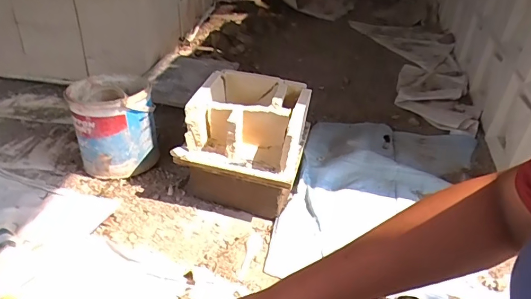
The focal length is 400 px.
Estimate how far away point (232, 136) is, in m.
0.772
